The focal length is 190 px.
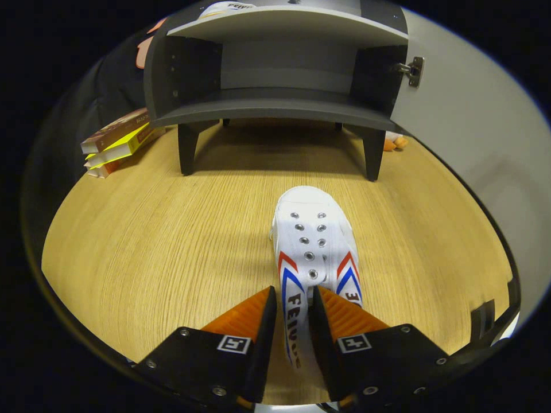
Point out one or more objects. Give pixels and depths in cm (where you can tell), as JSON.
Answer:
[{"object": "wooden table", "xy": [153, 246], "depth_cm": 18.8}, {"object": "dark grey shoe cabinet", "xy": [280, 103], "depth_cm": 21.3}, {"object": "white canvas shoe", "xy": [314, 229]}]

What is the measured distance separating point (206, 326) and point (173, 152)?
15.02 inches

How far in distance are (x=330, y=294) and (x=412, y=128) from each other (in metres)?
0.229

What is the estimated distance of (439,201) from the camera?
0.836ft

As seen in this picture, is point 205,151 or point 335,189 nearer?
point 335,189

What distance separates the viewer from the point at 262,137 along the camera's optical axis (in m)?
0.379

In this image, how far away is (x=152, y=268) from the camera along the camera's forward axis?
0.550 feet

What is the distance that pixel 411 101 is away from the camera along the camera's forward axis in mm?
152

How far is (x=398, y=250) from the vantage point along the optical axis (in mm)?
184

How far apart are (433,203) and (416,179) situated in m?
0.078

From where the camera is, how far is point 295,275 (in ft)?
0.428

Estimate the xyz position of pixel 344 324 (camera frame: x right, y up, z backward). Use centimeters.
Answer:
(3.6, -7.5, -7.9)

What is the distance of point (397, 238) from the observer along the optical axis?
0.197 meters

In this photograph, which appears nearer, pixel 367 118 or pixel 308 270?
pixel 308 270

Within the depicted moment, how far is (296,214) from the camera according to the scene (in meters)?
0.168

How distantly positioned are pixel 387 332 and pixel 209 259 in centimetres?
17.2

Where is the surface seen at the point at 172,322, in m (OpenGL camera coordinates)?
(-0.104, -0.124, -0.127)

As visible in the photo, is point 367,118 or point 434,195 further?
point 434,195
